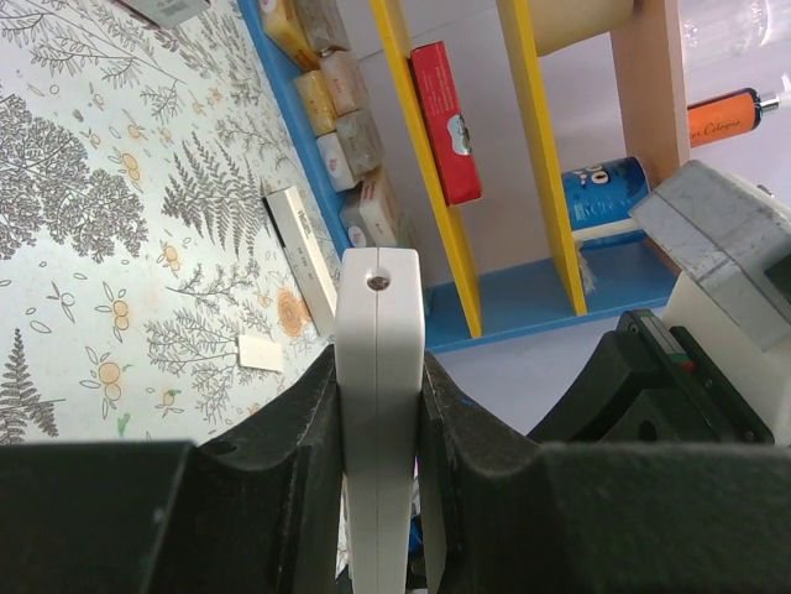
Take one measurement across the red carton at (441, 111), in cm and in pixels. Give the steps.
Actual span ≈ 18.2 cm
Edge pixels: (424, 45), (465, 201)
Span in the image = √((465 − 424)² + (201 − 45)²) = 161 px
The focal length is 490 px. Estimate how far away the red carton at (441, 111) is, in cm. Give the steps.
Distance = focal length × actual span / span in the image = 490 × 18.2 / 161 = 55.4 cm
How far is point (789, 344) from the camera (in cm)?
12.6
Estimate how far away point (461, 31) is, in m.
0.783
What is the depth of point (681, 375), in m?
0.150
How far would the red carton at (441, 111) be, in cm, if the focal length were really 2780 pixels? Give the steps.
Distance = focal length × actual span / span in the image = 2780 × 18.2 / 161 = 314.3 cm
